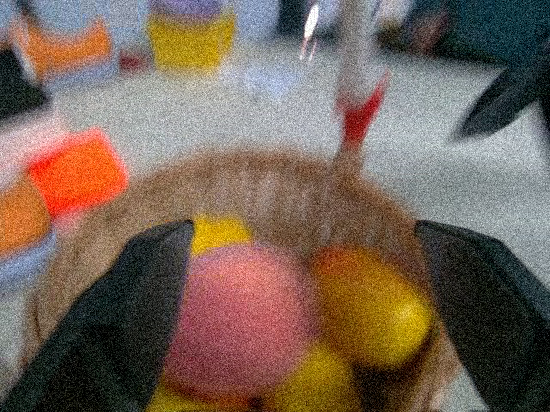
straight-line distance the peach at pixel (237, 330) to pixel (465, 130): 133 millimetres
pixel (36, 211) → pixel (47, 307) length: 154 millimetres
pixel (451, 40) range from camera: 865 millimetres
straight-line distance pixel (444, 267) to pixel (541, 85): 125 millimetres
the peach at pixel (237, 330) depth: 142 millimetres
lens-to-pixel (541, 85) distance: 153 millimetres
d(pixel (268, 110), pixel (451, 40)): 660 millimetres
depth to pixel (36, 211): 271 millimetres
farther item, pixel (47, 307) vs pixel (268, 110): pixel (268, 110)
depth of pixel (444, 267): 88 millimetres
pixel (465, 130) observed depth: 150 millimetres
